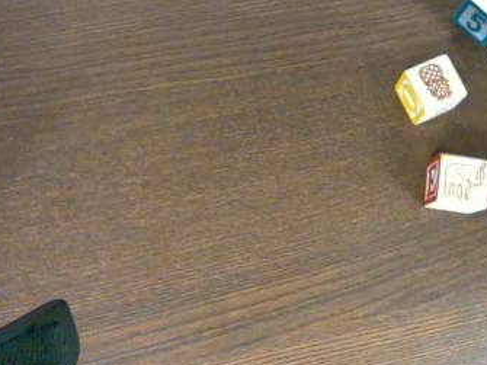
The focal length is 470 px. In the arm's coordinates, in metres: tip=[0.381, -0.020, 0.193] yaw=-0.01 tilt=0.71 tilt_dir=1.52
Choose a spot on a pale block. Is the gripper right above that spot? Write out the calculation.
Pale block: pixel (431, 86)
Where the gripper would land: (298, 294)
Error right in the image ≈ 0.081 m
Error up in the image ≈ 0.125 m
Image right, in the arm's axes = (cos(yaw), sin(yaw)) = (cos(-0.01), sin(-0.01)) = (1.000, -0.010)
Image up, in the arm's axes = (-sin(yaw), cos(yaw)) = (0.010, 1.000)
Move = error right · image right + error up · image up = 0.081 · (1.000, -0.010) + 0.125 · (0.010, 1.000) = (0.082, 0.124) m
Target = tip + move = (0.381, -0.020) + (0.082, 0.124) = (0.463, 0.104) m
Distance to move = √(0.082² + 0.124²) = 0.149 m
Lined up (within 0.02 m)? 0.149 ≥ 0.02, so no
